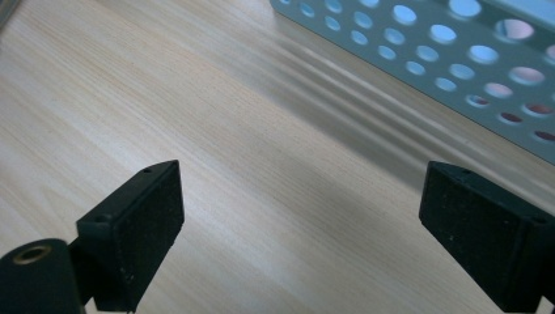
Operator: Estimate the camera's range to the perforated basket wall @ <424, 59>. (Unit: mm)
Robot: ~120 mm
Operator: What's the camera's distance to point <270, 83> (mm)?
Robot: ~165 mm
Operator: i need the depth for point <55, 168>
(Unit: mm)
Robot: ~181 mm
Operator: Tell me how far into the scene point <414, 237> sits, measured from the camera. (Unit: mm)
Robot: ~144 mm
